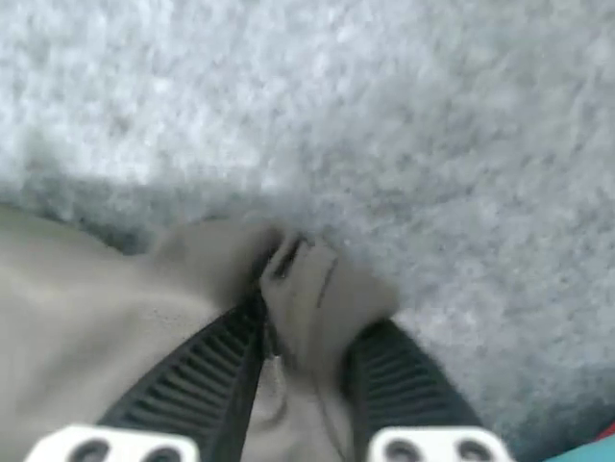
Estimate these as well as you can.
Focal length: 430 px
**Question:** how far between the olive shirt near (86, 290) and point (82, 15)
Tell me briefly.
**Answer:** The actual distance between the olive shirt near (86, 290) and point (82, 15) is close to 6.5 centimeters.

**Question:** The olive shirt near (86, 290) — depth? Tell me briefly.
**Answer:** The olive shirt near (86, 290) appears at a camera distance of 11.1 centimeters.

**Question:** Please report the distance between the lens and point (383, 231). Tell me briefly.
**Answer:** Relative to the camera, point (383, 231) sits at a depth of 11.5 centimeters.

